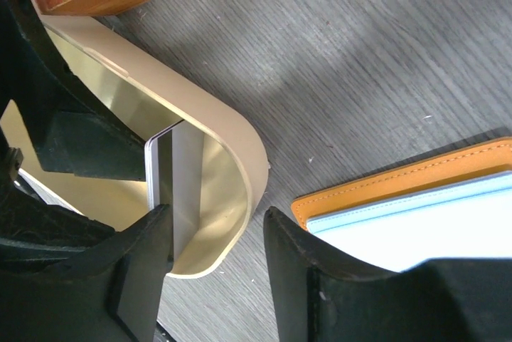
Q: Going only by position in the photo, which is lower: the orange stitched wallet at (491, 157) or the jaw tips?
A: The jaw tips.
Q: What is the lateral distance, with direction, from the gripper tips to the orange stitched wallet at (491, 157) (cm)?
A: 11.7 centimetres right.
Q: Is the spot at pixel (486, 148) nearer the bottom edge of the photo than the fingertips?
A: No.
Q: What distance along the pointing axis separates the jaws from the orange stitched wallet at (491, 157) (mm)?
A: 6 millimetres.
